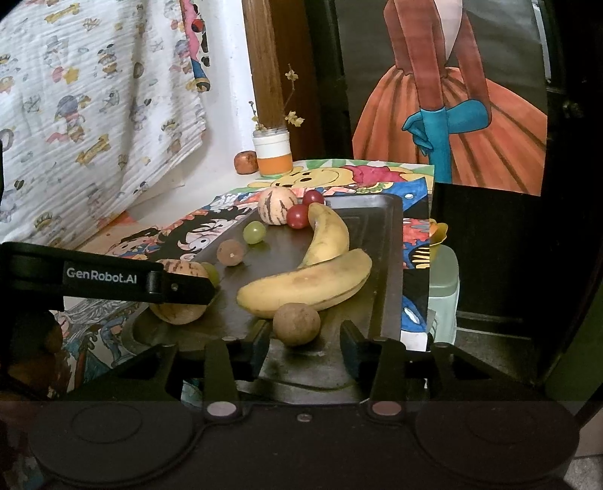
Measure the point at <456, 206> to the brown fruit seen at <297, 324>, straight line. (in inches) around 29.7 in
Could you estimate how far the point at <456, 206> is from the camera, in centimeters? around 73.2 cm
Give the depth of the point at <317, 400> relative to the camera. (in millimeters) around 122 mm
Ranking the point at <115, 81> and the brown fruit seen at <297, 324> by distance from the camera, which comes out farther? the point at <115, 81>
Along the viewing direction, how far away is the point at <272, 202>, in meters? around 0.327 m
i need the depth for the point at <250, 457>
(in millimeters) around 41 mm
